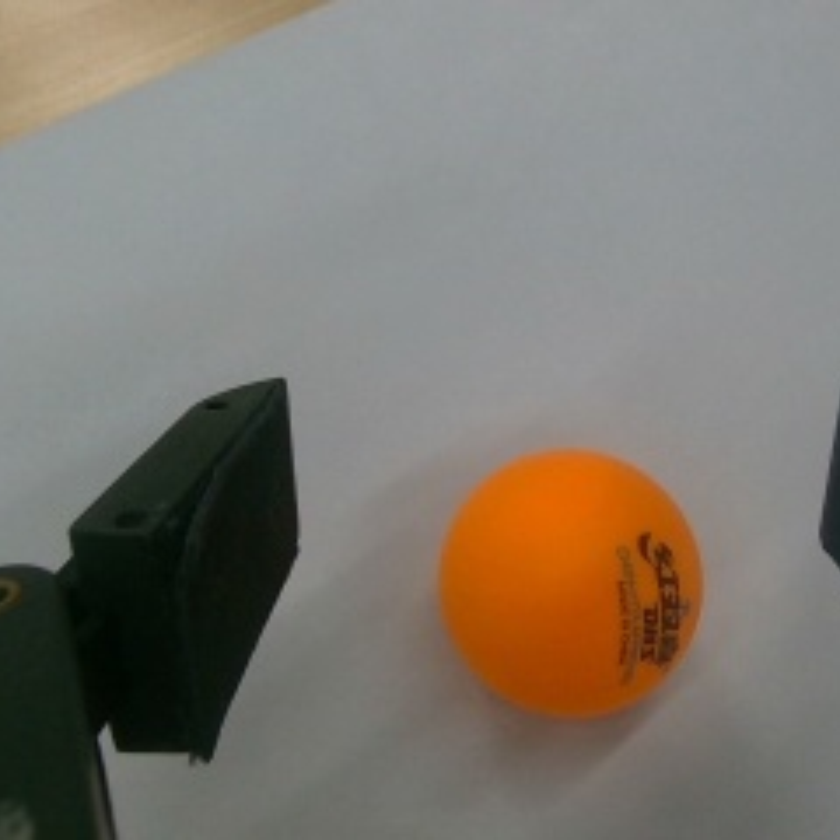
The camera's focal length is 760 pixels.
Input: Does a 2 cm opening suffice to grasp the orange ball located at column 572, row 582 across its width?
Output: Nope.
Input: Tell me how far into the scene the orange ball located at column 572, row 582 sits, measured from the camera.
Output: 10.3 cm.
